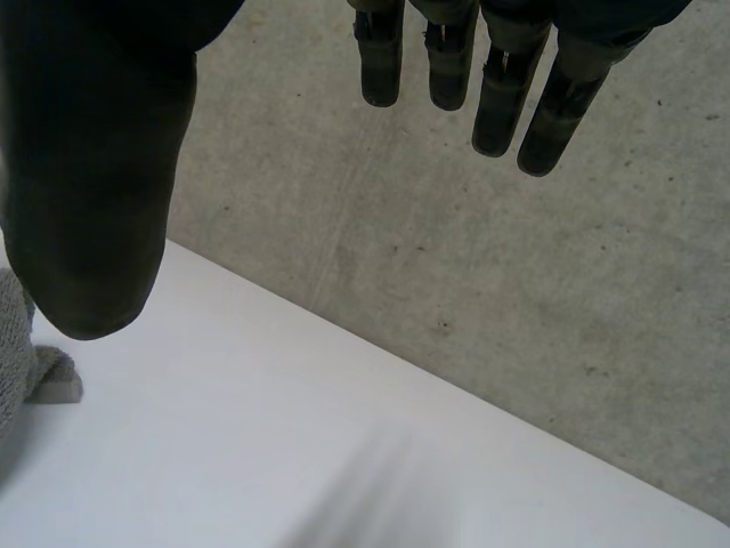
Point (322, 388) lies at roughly 57.0 cm from the camera.
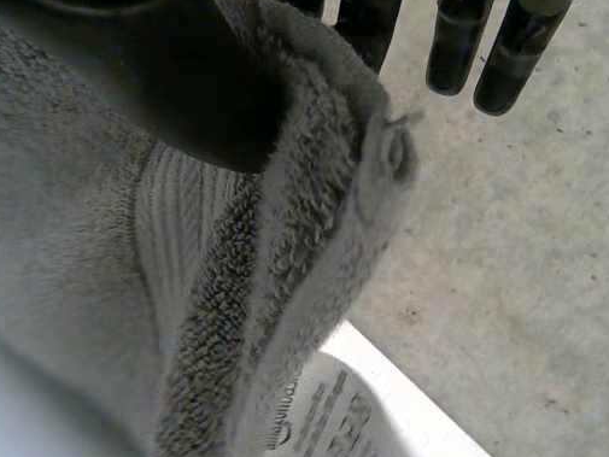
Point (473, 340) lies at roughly 64.3 cm from the camera.
